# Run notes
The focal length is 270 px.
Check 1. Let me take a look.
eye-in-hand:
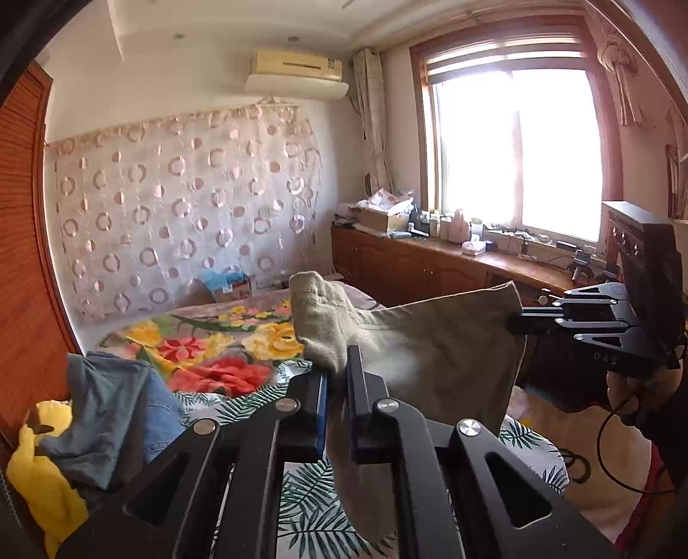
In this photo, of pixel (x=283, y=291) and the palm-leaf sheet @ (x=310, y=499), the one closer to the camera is the palm-leaf sheet @ (x=310, y=499).
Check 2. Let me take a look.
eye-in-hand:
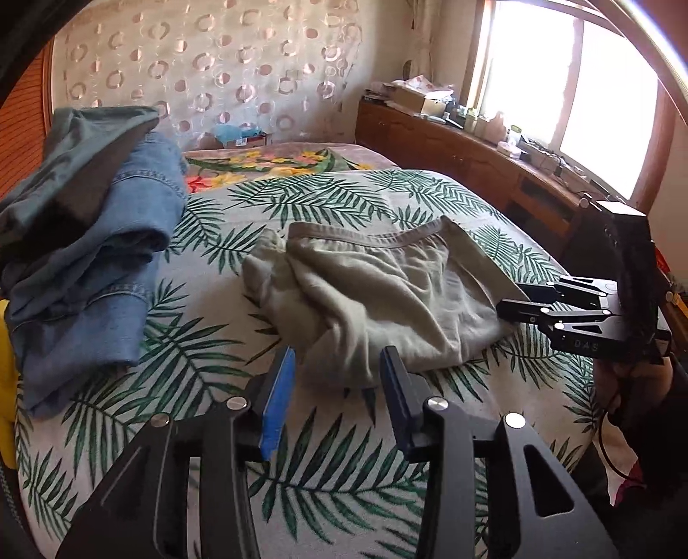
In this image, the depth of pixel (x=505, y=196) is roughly 1.10 meters.
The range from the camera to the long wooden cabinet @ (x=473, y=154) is 1.18 meters.
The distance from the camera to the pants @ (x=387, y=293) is 0.17 meters.
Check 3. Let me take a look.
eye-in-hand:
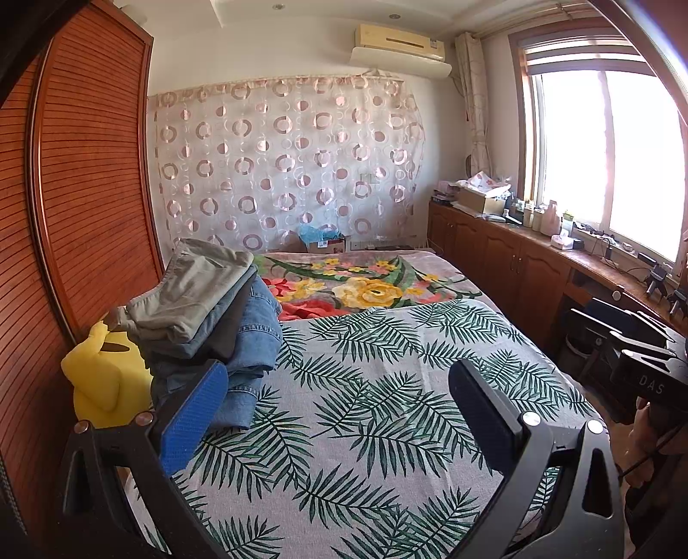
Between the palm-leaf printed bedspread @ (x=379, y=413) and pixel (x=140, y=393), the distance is 0.45 meters.
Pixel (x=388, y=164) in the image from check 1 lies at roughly 2.01 meters from the camera.
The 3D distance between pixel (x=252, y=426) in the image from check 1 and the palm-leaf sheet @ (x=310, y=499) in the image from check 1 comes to 0.28 meters.
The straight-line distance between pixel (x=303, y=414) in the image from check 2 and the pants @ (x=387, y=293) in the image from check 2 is 0.09 meters.
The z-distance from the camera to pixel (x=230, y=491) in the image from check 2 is 0.04 meters.
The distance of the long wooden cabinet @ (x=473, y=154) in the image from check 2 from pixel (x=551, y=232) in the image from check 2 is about 0.59 meters.
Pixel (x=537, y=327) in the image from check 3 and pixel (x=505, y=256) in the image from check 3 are 0.49 meters apart.
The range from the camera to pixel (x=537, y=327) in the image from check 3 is 1.21 meters.
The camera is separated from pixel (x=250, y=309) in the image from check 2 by 0.19 meters.
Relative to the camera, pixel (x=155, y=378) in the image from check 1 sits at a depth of 0.32 meters.
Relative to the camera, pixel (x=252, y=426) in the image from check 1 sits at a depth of 0.07 meters.
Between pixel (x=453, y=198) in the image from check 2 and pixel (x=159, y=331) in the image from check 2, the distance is 0.43 meters.
